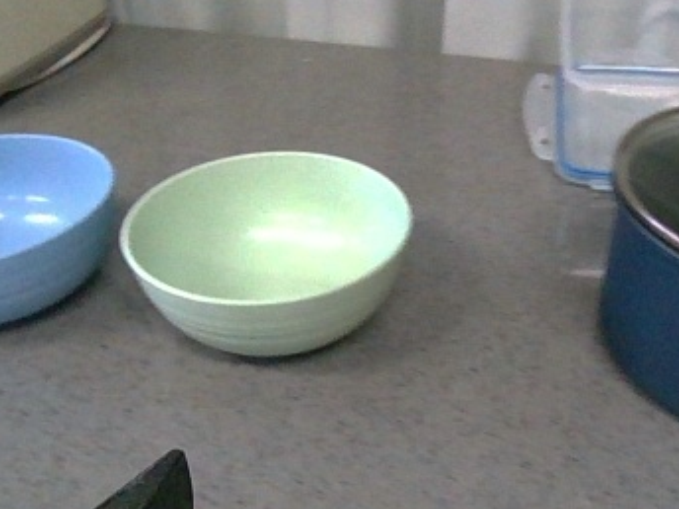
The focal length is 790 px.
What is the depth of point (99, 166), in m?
0.413
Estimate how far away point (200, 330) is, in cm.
33.9
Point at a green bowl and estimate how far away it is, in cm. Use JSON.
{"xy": [267, 253], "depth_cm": 42.8}
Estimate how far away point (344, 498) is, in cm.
31.1
